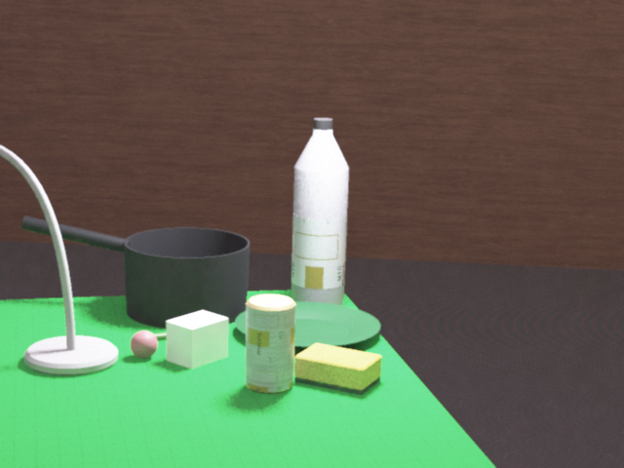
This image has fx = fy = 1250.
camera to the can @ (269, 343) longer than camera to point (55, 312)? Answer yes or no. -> No
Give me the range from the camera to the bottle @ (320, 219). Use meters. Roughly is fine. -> Approximately 2.0 m
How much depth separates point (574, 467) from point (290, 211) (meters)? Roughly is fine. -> Approximately 2.0 m
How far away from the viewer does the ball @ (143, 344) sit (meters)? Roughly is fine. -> Approximately 1.8 m
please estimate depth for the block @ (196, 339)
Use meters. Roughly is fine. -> Approximately 1.7 m
